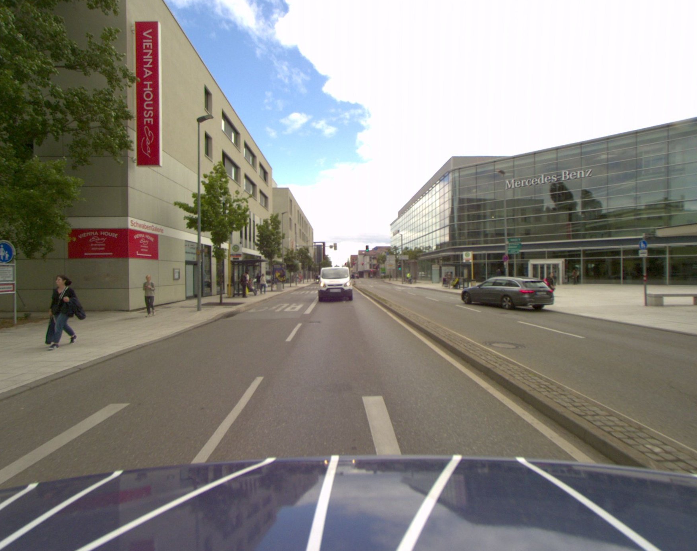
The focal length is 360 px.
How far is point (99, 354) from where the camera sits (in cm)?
770

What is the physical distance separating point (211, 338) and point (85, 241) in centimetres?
860

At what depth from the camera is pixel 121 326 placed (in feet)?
38.5

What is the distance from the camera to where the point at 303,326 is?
11594 millimetres

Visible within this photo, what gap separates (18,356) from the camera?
7434mm

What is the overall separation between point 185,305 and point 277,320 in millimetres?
7590

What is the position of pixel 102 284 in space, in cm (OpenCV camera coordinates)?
(-1020, 35, 1409)

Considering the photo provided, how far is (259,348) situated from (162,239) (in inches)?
458

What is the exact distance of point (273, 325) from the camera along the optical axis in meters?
11.9

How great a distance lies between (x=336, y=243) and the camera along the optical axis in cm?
5251

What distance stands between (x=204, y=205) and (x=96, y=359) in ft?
34.6

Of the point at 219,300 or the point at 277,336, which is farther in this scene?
the point at 219,300

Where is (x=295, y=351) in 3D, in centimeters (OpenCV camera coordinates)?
(-131, 167, 784)

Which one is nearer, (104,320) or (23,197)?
(23,197)

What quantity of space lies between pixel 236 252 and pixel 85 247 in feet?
28.4

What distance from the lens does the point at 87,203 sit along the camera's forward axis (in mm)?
13988

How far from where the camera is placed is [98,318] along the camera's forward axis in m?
12.9

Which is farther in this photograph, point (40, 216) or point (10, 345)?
point (40, 216)

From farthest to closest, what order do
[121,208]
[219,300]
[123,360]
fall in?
[219,300]
[121,208]
[123,360]

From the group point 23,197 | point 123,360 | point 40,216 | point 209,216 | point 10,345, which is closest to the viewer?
point 123,360

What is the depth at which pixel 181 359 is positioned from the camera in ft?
24.1

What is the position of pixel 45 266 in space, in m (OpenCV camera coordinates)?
(-12.48, -0.33, 13.94)

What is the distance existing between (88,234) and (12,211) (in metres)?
4.99
